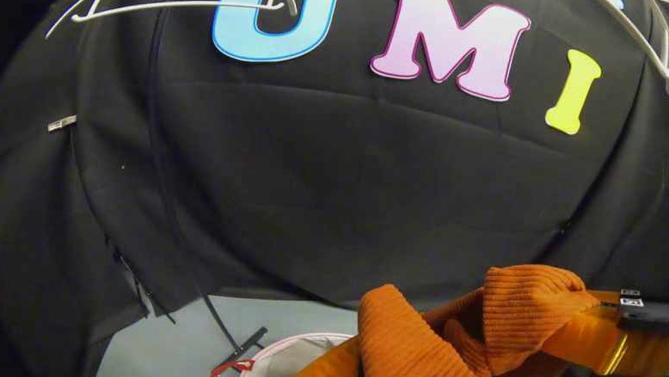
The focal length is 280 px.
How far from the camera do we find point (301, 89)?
0.538 m

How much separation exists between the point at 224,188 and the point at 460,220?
0.622 meters

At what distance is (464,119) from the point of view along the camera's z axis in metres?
0.543

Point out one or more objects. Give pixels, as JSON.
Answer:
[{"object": "grey floor", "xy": [174, 375]}, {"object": "white hamper", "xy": [285, 354]}]

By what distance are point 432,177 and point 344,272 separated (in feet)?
1.379

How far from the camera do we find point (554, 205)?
0.602m

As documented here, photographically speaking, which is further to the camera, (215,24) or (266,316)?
(266,316)

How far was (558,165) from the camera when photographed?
54.4cm

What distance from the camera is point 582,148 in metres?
0.509

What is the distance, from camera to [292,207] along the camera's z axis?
68.6 centimetres

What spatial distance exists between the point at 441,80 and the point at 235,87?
44.0cm

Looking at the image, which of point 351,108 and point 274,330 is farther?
point 274,330

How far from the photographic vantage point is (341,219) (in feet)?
2.286

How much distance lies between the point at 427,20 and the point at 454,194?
471mm

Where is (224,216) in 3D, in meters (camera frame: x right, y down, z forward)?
(-0.306, 0.082, 0.717)

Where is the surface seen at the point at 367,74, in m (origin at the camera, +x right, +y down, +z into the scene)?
(0.059, -0.266, 0.517)

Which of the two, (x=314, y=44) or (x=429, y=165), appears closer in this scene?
(x=314, y=44)

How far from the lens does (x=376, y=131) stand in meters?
0.575
